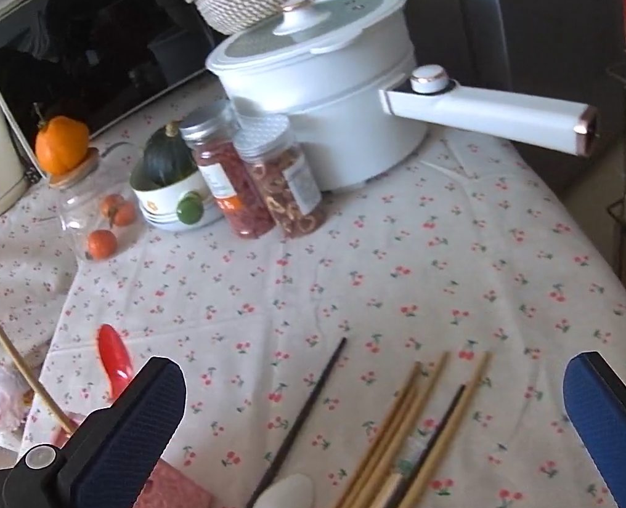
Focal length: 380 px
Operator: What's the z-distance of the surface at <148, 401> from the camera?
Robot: about 0.094 m
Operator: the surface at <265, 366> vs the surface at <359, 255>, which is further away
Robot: the surface at <359, 255>
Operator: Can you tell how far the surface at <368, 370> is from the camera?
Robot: about 0.343 m
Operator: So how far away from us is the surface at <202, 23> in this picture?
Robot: about 0.652 m
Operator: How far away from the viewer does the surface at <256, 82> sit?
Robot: about 0.429 m
